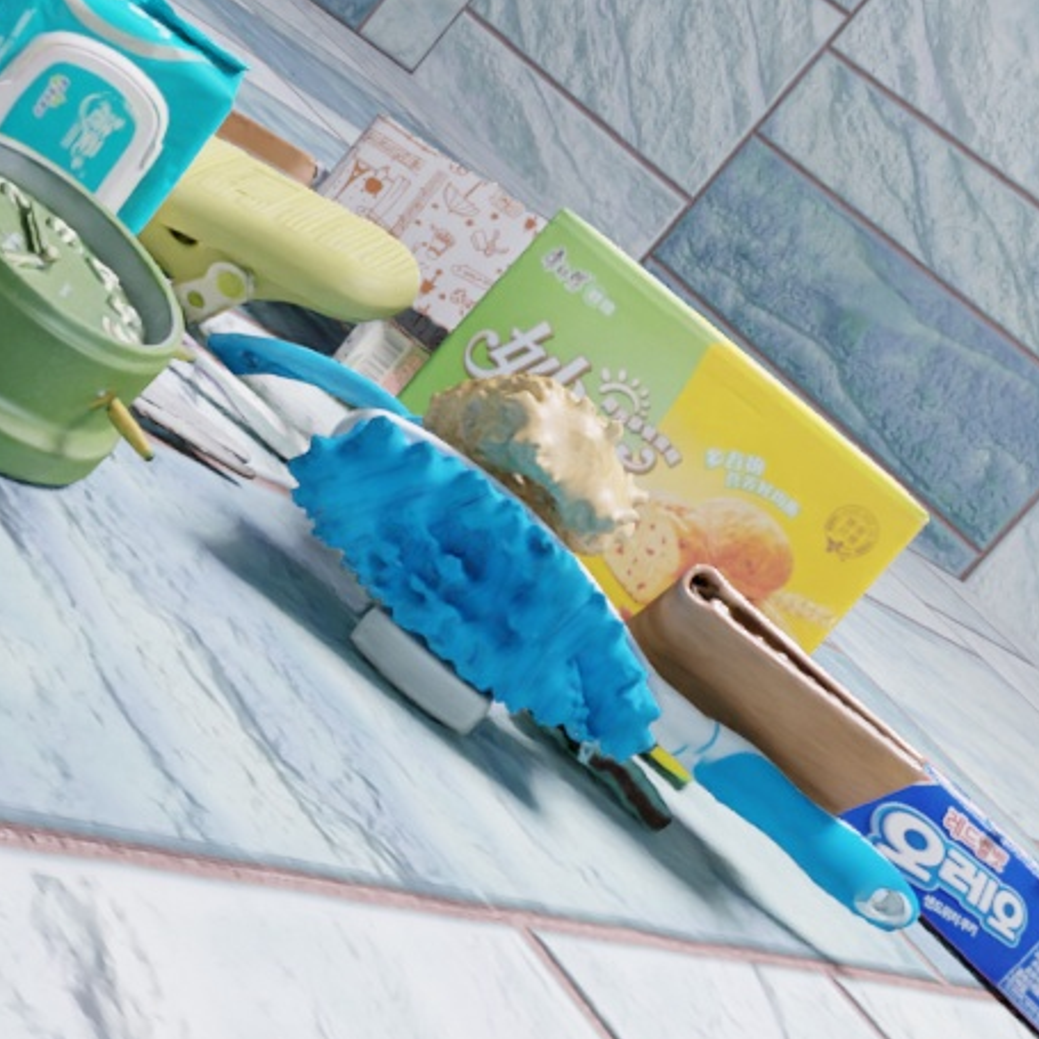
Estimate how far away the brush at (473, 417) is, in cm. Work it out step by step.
Opposite edges: (210, 334), (615, 544)
Physical size across the line of sight ≈ 18.6 cm
Size in pixels = √((615 - 210)² + (544 - 334)²) = 456 px
Focal length ≈ 2100 px
Depth = focal length × physical size / size in pixels = 2100 × 18.6 / 456 = 85.7 cm
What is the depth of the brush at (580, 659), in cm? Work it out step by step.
Opposite edges: (354, 414), (881, 928)
Physical size across the line of sight ≈ 27.2 cm
Size in pixels = √((881 - 354)² + (928 - 414)²) = 736 px
Depth = focal length × physical size / size in pixels = 2100 × 27.2 / 736 = 77.6 cm
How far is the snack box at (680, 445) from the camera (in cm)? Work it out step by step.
Opposite edges: (478, 300), (843, 618)
Physical size across the line of sight ≈ 21.2 cm
Size in pixels = √((843 - 478)² + (618 - 300)²) = 484 px
Depth = focal length × physical size / size in pixels = 2100 × 21.2 / 484 = 92.0 cm
